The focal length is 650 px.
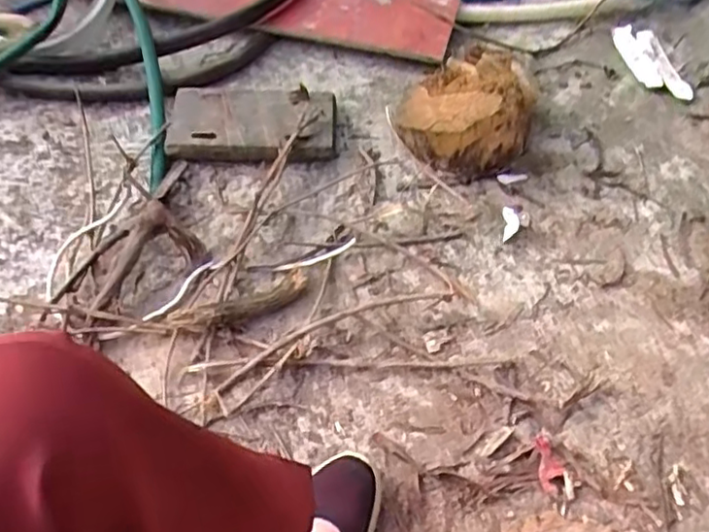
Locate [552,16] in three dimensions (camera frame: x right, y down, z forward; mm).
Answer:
(372, -471, 1228)

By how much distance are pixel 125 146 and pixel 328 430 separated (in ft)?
1.804

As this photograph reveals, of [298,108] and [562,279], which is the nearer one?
[562,279]

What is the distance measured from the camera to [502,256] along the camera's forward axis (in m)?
0.876

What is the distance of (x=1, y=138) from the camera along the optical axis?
0.997 m

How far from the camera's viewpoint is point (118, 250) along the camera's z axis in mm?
857

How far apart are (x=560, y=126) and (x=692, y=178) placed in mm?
208

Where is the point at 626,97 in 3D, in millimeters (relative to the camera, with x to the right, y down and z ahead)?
(447, -277, 1072)

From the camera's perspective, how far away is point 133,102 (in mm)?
1048

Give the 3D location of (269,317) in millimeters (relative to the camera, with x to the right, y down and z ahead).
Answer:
(-107, 65, 820)

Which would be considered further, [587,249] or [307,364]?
[587,249]

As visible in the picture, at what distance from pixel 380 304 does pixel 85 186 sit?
46.2 centimetres

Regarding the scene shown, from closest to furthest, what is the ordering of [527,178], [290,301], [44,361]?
[44,361] < [290,301] < [527,178]

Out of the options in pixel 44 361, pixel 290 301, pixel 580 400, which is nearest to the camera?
pixel 44 361

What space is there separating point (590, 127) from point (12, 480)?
984 millimetres

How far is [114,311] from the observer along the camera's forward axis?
802 millimetres

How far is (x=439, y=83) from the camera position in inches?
39.59

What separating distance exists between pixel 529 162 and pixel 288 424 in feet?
1.790

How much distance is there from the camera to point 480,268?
0.865m

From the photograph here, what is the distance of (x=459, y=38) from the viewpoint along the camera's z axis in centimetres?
119.8

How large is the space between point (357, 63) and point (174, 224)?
46.9cm

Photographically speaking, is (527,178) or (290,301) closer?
(290,301)

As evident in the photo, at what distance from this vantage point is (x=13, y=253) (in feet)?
2.855
